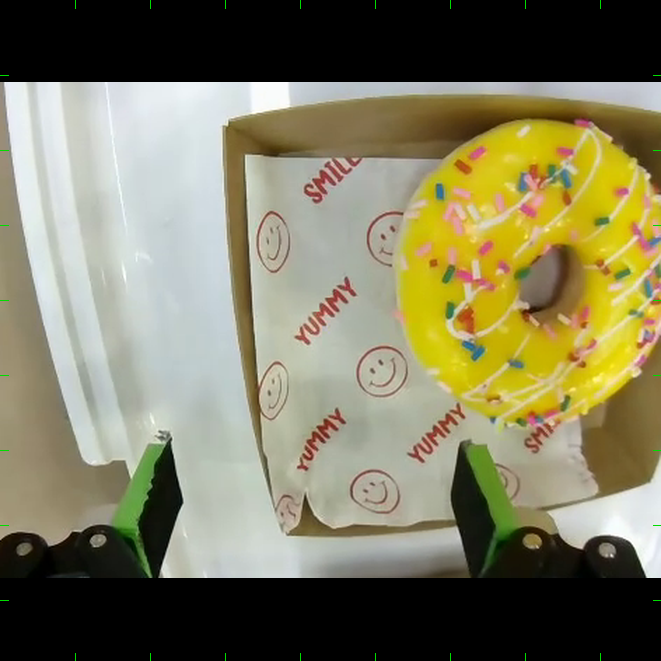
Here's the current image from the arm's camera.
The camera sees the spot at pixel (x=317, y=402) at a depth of 6.7 in.
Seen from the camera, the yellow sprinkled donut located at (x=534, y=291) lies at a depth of 6.0 in.
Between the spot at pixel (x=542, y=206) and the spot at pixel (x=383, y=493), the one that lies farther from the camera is the spot at pixel (x=383, y=493).
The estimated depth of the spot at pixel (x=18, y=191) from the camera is 5.1 in.
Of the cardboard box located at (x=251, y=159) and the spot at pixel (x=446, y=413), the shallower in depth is the cardboard box located at (x=251, y=159).
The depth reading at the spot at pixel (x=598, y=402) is 5.8 in.
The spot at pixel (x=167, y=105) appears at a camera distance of 5.5 in.
